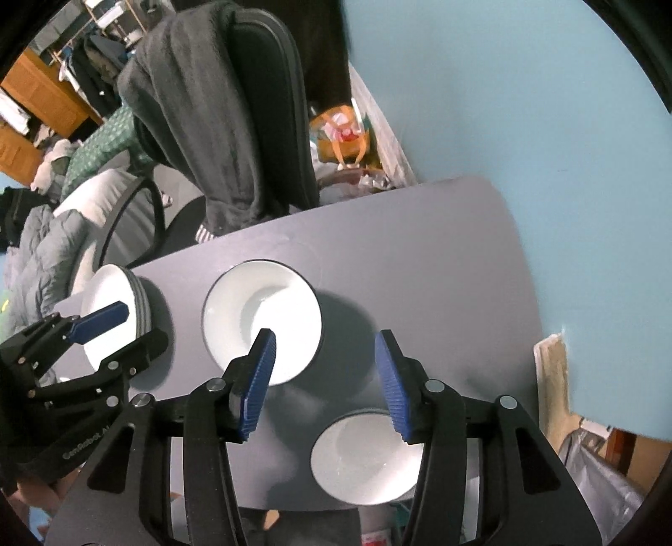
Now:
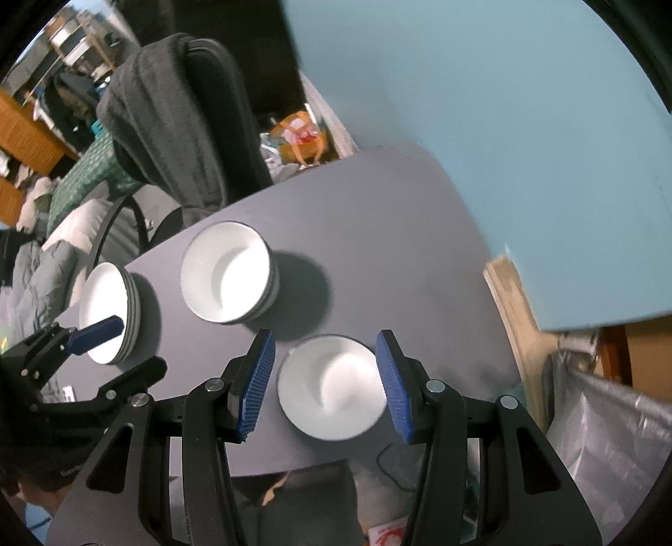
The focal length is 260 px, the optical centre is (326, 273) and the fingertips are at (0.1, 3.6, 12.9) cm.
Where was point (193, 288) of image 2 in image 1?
[218, 329]
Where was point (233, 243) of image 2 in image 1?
[270, 281]
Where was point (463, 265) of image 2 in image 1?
[516, 336]
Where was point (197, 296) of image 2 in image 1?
[222, 339]
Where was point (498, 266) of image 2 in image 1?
[551, 347]
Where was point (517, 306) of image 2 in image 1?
[557, 389]
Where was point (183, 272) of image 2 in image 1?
[207, 309]
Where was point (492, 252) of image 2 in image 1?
[546, 327]
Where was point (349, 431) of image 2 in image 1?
[374, 499]
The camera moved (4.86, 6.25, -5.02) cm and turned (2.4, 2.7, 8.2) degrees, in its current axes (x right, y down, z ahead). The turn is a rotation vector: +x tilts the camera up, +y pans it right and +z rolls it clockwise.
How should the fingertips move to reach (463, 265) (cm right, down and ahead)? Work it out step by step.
Same point in image 1: (516, 336)
Lens distortion: too large to triangulate
Depth ≈ 30.0 cm
Right of the camera ≈ 17.7 cm
Down from the camera ≈ -1.0 cm
From the fingertips = (right, down, depth) − fingertips = (17.7, -1.0, 30.0) − (0.1, 3.6, 12.9) = (17.6, -4.6, 17.1) cm
Between the fingers? no
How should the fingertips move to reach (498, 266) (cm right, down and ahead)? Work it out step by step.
Same point in image 1: (551, 347)
Lens distortion: too large to triangulate
Depth ≈ 25.7 cm
Right of the camera ≈ 20.3 cm
Down from the camera ≈ -0.9 cm
From the fingertips = (right, down, depth) − fingertips = (20.3, -0.9, 25.7) − (0.1, 3.6, 12.9) = (20.2, -4.5, 12.8) cm
Between the fingers? no
